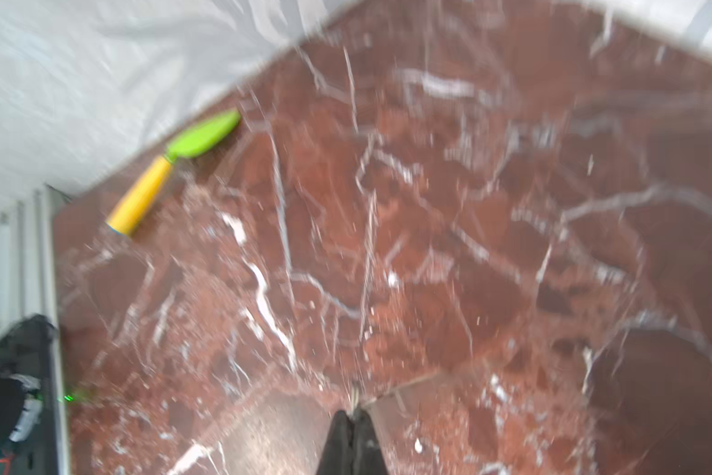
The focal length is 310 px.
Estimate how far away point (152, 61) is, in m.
0.45
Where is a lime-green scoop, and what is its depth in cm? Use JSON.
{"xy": [199, 137], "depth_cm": 39.7}
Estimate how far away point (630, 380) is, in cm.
21.4
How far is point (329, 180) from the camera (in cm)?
34.6
